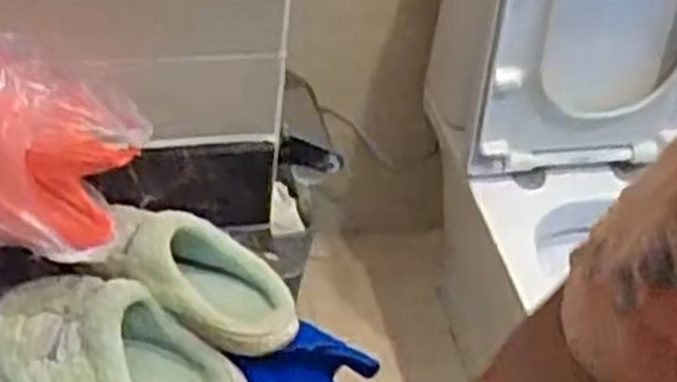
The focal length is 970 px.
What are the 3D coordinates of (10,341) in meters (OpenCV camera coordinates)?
(-0.254, 0.117, 0.738)

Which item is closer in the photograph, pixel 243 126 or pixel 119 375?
pixel 119 375

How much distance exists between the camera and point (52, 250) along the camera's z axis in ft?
2.211

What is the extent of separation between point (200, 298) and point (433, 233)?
90.6cm

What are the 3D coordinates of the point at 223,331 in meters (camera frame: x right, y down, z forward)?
(-0.089, 0.108, 0.738)

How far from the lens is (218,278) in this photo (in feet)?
2.590

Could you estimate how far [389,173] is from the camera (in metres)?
1.513

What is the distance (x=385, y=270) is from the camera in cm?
156.7

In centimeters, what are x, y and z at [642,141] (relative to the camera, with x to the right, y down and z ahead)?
(39.5, -6.4, 129.1)

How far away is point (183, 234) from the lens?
2.518 feet

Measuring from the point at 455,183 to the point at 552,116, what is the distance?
202 mm

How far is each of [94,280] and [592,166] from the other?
30.20 inches

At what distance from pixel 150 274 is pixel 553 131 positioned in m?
0.686

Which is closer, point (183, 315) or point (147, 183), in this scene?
point (183, 315)

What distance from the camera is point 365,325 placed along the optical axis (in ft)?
5.116

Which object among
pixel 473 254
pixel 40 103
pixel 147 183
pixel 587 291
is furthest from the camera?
pixel 473 254

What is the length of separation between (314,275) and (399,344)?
0.168 meters

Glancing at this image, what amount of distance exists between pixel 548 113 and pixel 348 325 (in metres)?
0.489

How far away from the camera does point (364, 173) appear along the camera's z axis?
4.864 feet

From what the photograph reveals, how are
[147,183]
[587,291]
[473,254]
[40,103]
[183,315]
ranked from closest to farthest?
[587,291], [40,103], [183,315], [147,183], [473,254]

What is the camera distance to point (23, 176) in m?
0.679

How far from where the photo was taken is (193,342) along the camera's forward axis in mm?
739
